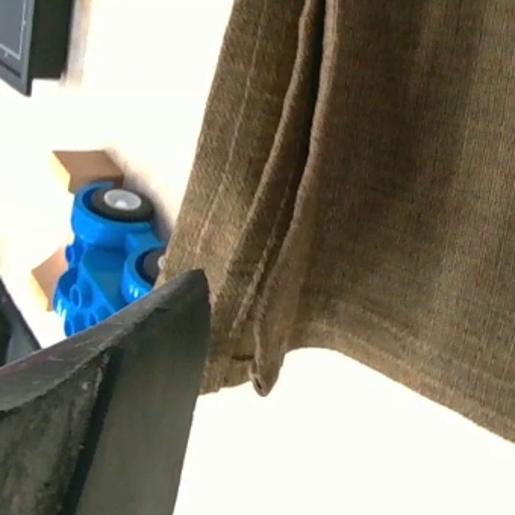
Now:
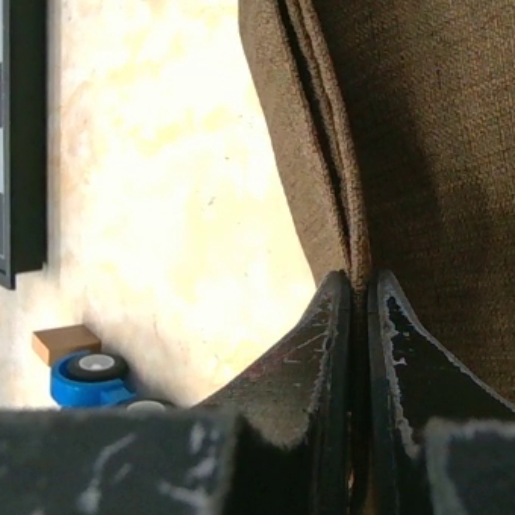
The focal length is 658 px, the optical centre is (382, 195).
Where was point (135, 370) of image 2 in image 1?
[161, 214]
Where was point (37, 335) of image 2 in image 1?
[55, 154]
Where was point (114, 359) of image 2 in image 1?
[141, 199]
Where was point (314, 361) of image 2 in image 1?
on the gripper
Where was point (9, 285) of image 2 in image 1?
[24, 90]
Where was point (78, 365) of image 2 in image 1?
[102, 200]
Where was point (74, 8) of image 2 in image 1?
out of view
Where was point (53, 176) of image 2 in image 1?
out of view
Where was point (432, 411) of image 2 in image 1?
on the gripper
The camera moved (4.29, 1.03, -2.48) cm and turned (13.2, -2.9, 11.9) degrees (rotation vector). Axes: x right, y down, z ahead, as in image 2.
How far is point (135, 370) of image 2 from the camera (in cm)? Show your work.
In image 1: (161, 214)
Lens distortion: small
Corrected for the turn = (161, 214) rotated by (-13.2, 2.9, -11.9) degrees = (214, 411)
Disparity in x = 214 - 135 = 79 px
Pixels from centre = 214 - 382 = -168 px
Depth = (focal length × move right - pixels from centre × move ahead) / disparity = (658 × 4.29 - (-168) × (-2.48)) / 79 = (2822.82 - 416.64) / 79 = 2406.18 / 79 = 30.5 cm
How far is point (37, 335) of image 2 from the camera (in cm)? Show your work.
In image 1: (55, 154)
Lens distortion: small
Corrected for the turn = (55, 154) rotated by (-13.2, 2.9, -11.9) degrees = (103, 370)
Disparity in x = 103 - 37 = 66 px
Pixels from centre = 103 - 382 = -279 px
Depth = (focal length × move right - pixels from centre × move ahead) / disparity = (658 × 4.29 - (-279) × (-2.48)) / 66 = (2822.82 - 691.92) / 66 = 2130.9 / 66 = 32.3 cm
